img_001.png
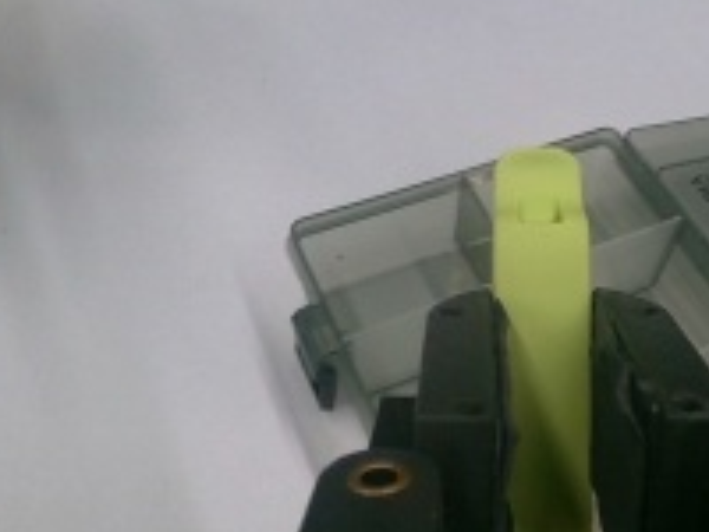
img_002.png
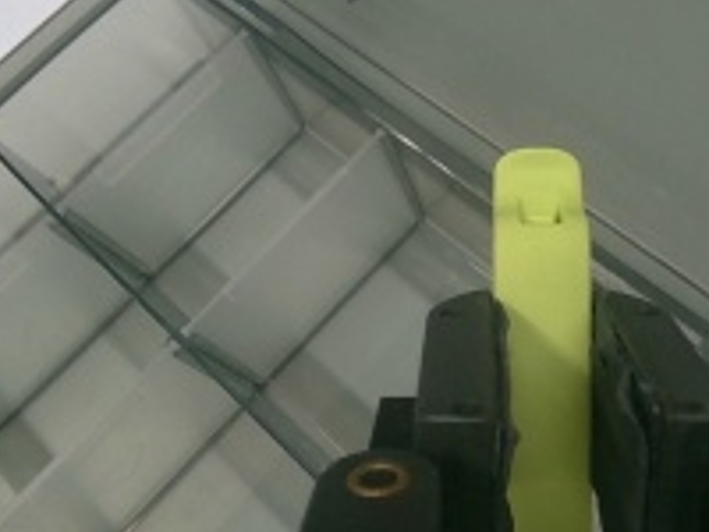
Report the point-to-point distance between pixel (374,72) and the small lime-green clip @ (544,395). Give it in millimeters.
148
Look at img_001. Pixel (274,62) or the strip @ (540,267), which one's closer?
strip @ (540,267)
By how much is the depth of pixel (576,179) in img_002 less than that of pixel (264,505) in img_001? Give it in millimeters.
156
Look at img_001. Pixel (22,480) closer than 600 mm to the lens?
Yes
